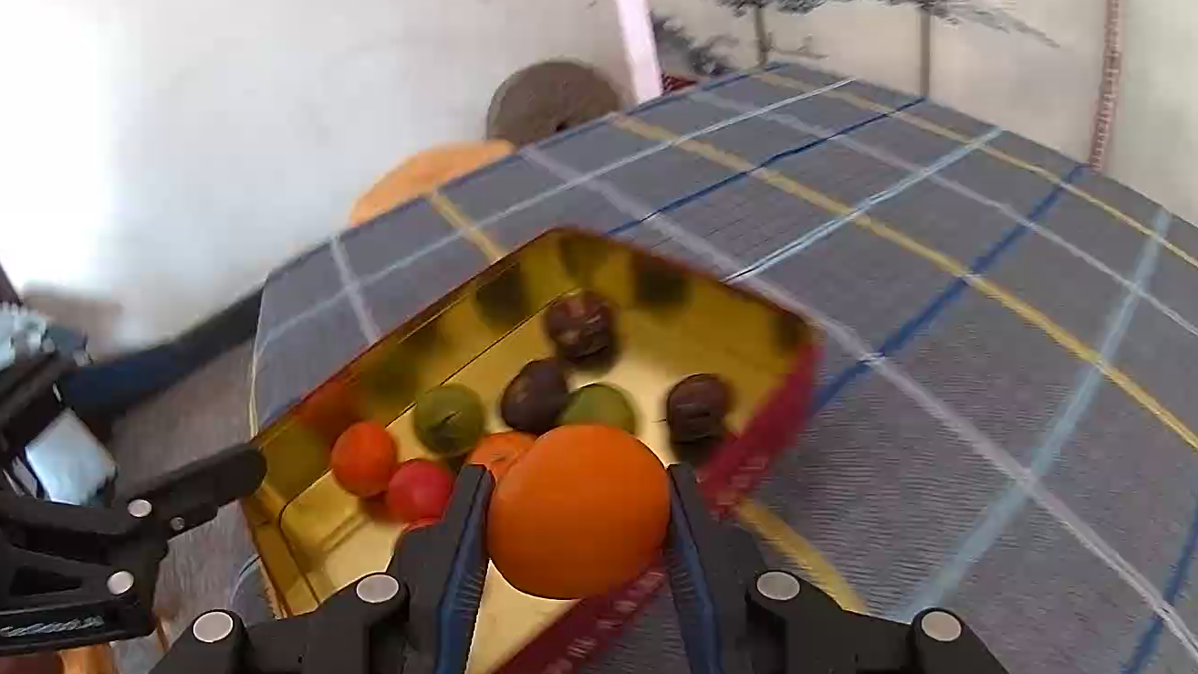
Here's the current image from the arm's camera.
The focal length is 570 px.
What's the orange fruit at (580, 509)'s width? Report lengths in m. Approximately 0.034 m.
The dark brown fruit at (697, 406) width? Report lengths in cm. Best guess: 2.9 cm.
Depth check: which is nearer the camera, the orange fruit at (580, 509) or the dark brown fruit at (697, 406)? The orange fruit is nearer the lens.
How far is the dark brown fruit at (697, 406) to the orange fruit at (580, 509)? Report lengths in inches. The distance is about 5.8 in.
